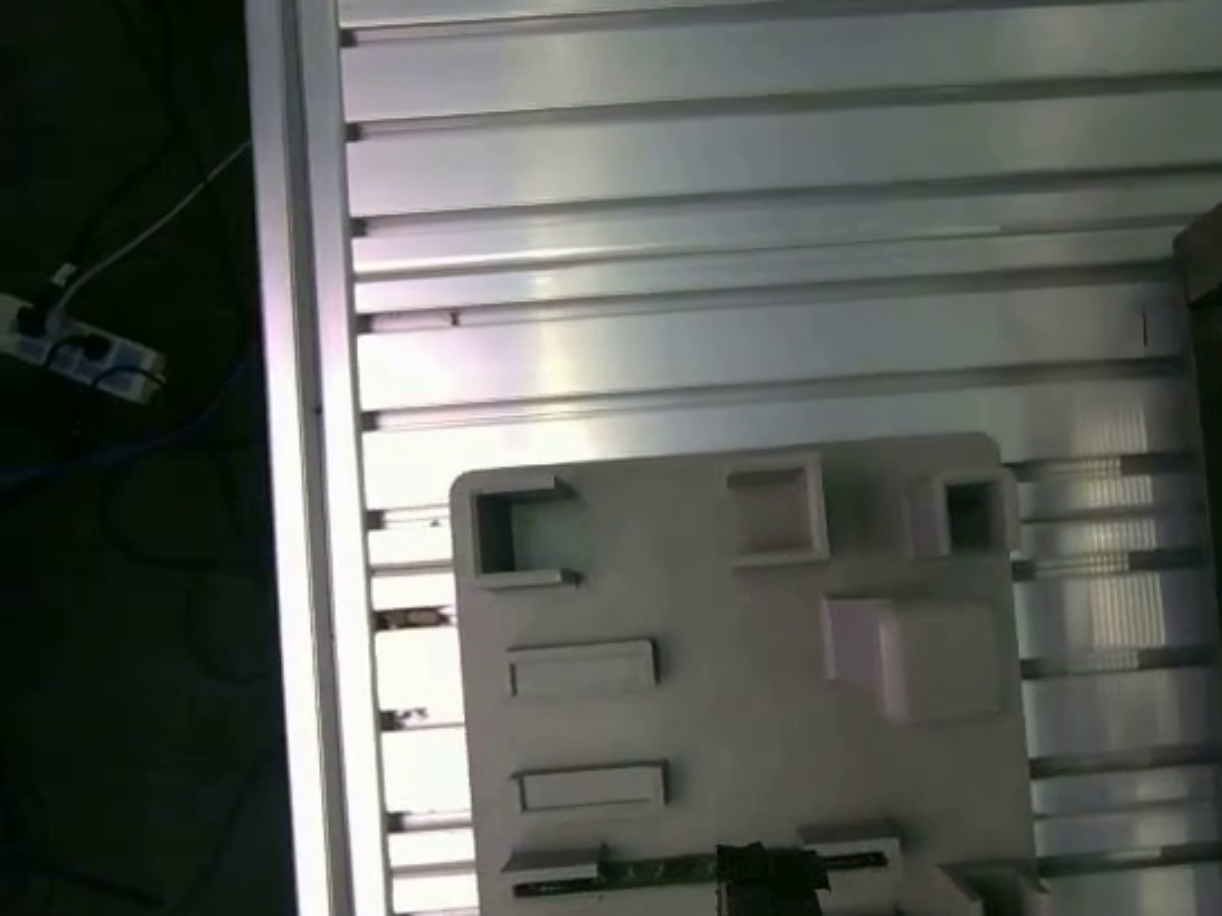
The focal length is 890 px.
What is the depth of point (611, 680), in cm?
33.4
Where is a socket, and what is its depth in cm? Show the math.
Location: (77, 367)
Endpoints: (66, 376), (86, 324)
Size in pixels = sqrt((86 - 66)^2 + (376 - 324)^2) = 56 px
Physical size: about 7.3 cm
Distance = focal length * physical size / size in pixels = 890 * 7.3 / 56 = 116.0 cm
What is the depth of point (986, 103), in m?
0.364
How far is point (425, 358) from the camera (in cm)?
35.5
